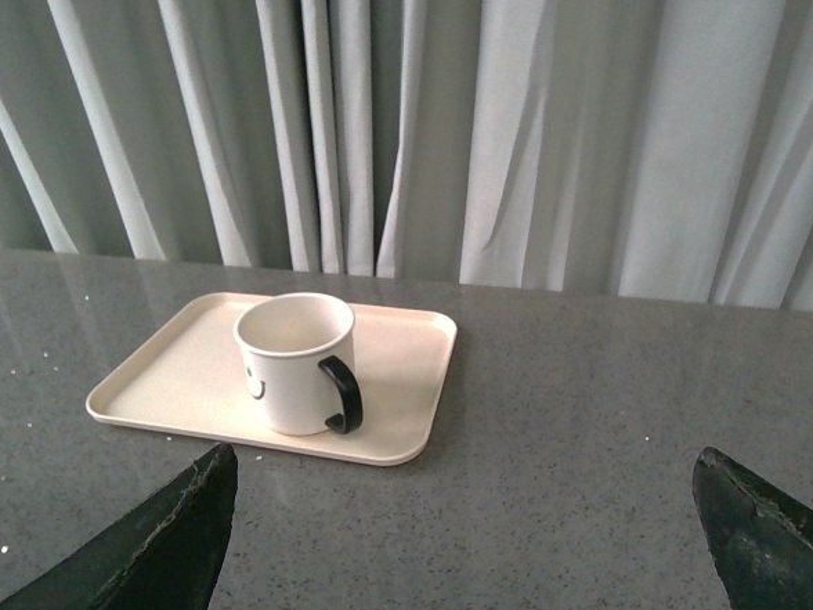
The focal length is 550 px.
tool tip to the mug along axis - 346 mm.
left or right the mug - Left.
